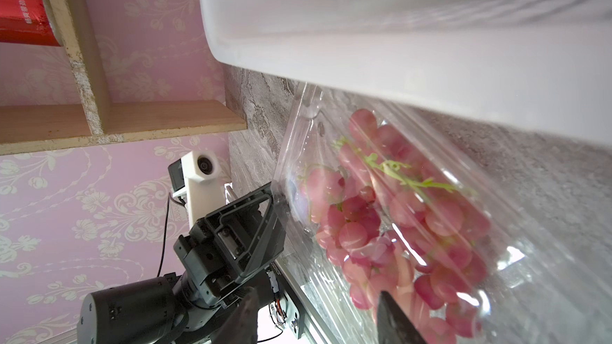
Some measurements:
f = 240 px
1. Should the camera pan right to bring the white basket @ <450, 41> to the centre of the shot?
yes
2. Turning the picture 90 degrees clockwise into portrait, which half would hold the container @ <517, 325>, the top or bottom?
bottom
